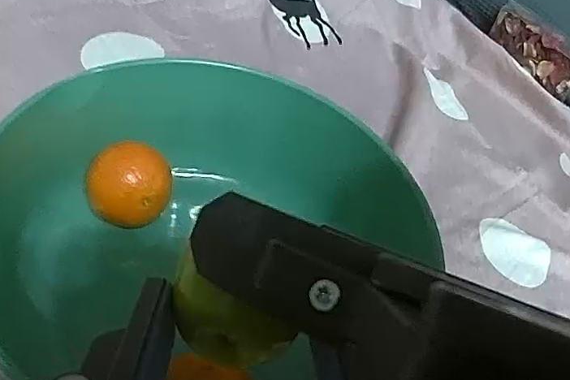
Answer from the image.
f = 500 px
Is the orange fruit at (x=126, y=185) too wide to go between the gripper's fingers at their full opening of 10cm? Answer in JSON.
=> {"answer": false}
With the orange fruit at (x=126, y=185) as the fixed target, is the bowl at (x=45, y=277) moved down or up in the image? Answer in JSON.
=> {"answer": "up"}
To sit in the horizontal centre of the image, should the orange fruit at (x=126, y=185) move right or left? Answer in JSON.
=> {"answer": "right"}
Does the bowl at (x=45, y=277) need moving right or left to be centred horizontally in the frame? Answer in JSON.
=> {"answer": "right"}
